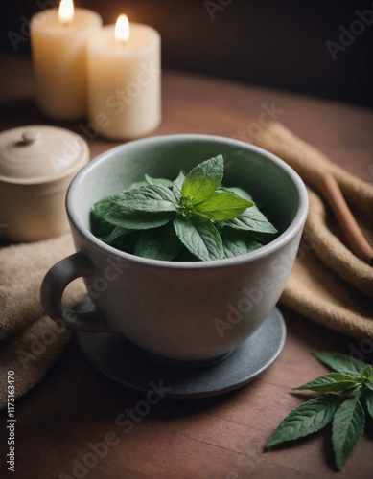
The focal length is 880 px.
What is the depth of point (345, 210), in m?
0.499
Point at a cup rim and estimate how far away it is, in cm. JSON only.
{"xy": [192, 265], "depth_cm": 35.9}
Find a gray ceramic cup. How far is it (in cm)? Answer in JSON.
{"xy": [179, 287], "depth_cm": 36.4}
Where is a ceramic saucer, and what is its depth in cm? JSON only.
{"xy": [184, 376], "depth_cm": 40.8}
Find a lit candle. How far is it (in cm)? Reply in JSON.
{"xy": [124, 79], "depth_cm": 58.0}
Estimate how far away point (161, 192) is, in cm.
39.8
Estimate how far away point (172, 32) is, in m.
0.694
